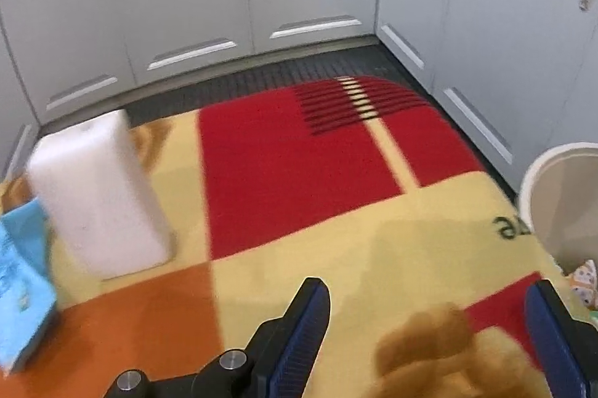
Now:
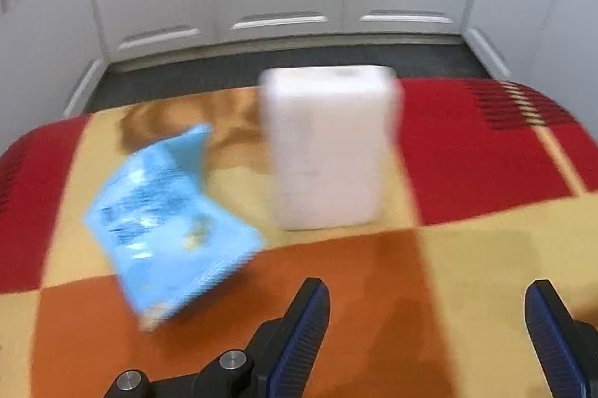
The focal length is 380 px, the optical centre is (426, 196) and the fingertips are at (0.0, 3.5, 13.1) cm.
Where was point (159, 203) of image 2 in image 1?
[5, 270]
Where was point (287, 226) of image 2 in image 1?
[100, 276]
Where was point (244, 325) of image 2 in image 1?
[75, 372]
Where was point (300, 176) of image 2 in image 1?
[79, 231]
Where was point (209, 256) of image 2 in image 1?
[31, 314]
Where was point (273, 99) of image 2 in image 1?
[30, 167]
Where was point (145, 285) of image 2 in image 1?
[1, 344]
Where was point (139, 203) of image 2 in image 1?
out of view
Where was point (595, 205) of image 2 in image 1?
[431, 200]
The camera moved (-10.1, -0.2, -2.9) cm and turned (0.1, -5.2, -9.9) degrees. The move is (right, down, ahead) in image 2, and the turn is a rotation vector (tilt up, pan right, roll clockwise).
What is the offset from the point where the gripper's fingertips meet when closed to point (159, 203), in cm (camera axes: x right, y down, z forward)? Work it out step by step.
In image 1: (5, 270)
Lens distortion: too large to triangulate
Estimated depth ≈ 15.9 cm
Right of the camera ≈ -13.7 cm
Down from the camera ≈ 0.4 cm
Offset = (right, down, depth) - fingertips = (-13.7, 0.4, 15.9) - (0.0, 3.5, 13.1) = (-13.7, -3.1, 2.8) cm
Between the fingers? no
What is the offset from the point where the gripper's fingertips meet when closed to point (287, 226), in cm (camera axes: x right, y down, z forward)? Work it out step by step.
In image 1: (100, 276)
Lens distortion: too large to triangulate
Estimated depth ≈ 19.8 cm
Right of the camera ≈ -7.6 cm
Down from the camera ≈ 1.6 cm
Offset = (right, down, depth) - fingertips = (-7.6, 1.6, 19.8) - (0.0, 3.5, 13.1) = (-7.6, -1.9, 6.7) cm
Between the fingers? no
